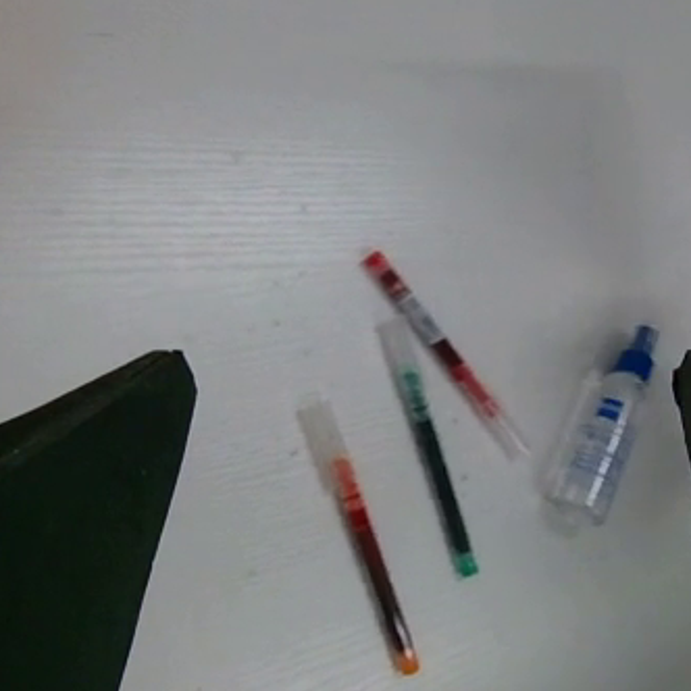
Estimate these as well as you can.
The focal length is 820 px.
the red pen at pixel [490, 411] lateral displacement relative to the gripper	2.0 cm to the right
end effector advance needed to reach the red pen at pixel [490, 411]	14.6 cm
